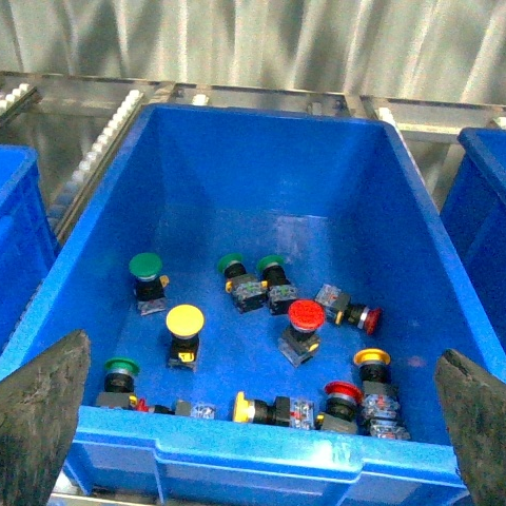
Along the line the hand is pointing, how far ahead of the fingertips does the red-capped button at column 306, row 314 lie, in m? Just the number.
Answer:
0.29
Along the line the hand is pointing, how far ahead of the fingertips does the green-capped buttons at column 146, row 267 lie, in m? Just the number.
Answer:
0.36
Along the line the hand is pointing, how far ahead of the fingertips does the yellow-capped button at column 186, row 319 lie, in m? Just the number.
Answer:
0.28
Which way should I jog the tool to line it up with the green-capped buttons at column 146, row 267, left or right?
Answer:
left
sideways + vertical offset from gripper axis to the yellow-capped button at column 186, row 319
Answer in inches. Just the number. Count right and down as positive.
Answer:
(-2, 8)
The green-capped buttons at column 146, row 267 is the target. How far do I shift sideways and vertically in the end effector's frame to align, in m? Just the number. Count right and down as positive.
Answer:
(-0.10, 0.19)
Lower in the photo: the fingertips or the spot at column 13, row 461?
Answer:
The spot at column 13, row 461
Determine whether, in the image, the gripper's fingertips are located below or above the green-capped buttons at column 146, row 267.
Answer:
Below
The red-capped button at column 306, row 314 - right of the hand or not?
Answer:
Yes
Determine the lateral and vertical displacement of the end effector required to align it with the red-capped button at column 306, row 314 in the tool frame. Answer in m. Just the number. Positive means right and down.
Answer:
(0.08, 0.21)
